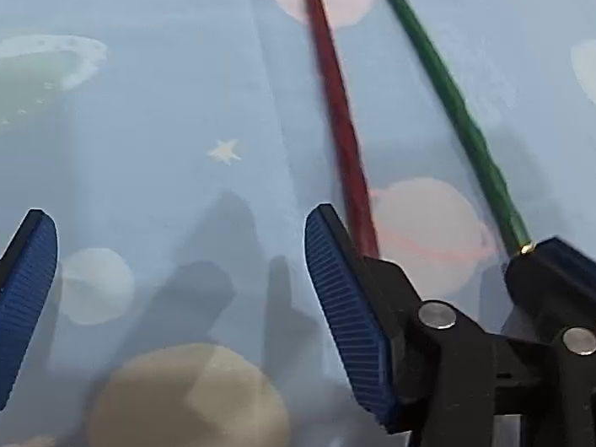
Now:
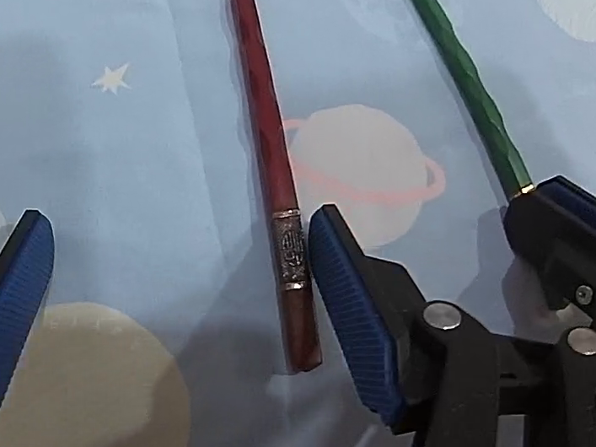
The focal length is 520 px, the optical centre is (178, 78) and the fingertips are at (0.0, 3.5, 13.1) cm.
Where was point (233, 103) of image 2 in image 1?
[328, 175]
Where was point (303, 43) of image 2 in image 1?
[383, 124]
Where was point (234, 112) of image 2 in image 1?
[329, 183]
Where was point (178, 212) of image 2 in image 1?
[282, 268]
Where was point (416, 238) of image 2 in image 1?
[468, 290]
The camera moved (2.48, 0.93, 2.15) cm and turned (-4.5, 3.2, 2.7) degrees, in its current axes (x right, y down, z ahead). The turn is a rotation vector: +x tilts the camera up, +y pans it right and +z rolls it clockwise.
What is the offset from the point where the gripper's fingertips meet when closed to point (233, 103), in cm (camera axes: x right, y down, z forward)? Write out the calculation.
Same point in image 1: (328, 175)
Lens distortion: too large to triangulate
Depth by eye ≈ 14.5 cm
Right of the camera = (x − centre x) × depth / focal length = (233 − 178) × 14.5 / 520 = 1.5 cm
Down from the camera = (y − centre y) × depth / focal length = (103 − 78) × 14.5 / 520 = 0.7 cm
From the fingertips = (right, down, depth) − fingertips = (1.5, 0.7, 14.5) − (0.0, 3.5, 13.1) = (1.5, -2.8, 1.4) cm
Would the fingertips close on that exact spot? no
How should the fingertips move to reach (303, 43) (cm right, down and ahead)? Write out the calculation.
Same point in image 1: (383, 124)
Lens distortion: too large to triangulate
Depth by eye ≈ 15.6 cm
Right of the camera = (x − centre x) × depth / focal length = (303 − 178) × 15.6 / 520 = 3.8 cm
Down from the camera = (y − centre y) × depth / focal length = (43 − 78) × 15.6 / 520 = -1.1 cm
From the fingertips = (right, down, depth) − fingertips = (3.8, -1.1, 15.6) − (0.0, 3.5, 13.1) = (3.8, -4.6, 2.5) cm
Would the fingertips close on that exact spot? no
